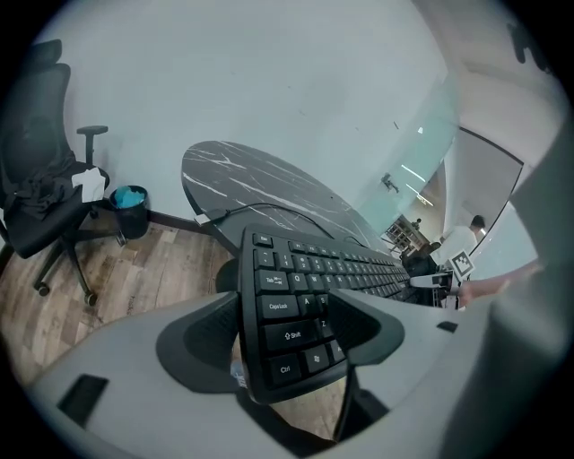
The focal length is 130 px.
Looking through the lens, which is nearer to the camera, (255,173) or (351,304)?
(351,304)

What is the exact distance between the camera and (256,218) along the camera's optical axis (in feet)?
0.617

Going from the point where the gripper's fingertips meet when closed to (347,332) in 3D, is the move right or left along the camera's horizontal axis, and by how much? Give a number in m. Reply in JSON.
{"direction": "right", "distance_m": 0.031}

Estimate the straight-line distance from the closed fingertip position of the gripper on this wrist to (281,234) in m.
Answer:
0.052

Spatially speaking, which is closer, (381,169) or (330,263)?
(330,263)

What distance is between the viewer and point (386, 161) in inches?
35.64

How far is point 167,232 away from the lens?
0.782 metres

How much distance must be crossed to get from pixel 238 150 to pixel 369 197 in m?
1.092

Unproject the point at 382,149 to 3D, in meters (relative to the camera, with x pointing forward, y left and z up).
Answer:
(0.826, -0.737, 0.600)

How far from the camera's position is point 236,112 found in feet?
1.710

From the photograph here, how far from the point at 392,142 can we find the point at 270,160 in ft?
3.324

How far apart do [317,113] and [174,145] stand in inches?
30.91

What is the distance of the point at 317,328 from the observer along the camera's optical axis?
0.297ft

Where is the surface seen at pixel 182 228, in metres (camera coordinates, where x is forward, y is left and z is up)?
(0.857, 0.763, -0.007)

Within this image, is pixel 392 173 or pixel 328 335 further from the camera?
pixel 392 173

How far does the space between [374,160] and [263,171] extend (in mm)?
970

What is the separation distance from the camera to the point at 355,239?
33.9 cm

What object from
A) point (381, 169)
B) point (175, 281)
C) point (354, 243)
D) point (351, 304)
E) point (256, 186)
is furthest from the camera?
point (381, 169)

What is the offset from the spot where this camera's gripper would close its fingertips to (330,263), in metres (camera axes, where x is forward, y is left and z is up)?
(0.018, -0.036, 0.018)

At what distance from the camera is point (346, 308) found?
0.073 m

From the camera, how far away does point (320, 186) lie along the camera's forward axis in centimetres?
66.3

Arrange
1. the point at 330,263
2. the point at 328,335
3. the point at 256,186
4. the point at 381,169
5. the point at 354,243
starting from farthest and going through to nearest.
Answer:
the point at 381,169 > the point at 354,243 > the point at 256,186 > the point at 330,263 > the point at 328,335

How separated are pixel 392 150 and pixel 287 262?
1303mm

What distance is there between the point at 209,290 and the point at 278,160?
2.731ft

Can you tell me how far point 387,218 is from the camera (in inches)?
52.80

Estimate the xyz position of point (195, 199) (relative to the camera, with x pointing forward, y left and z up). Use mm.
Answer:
(150, 113, 35)

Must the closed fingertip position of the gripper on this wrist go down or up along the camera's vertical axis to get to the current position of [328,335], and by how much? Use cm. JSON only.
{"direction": "down", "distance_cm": 3.5}
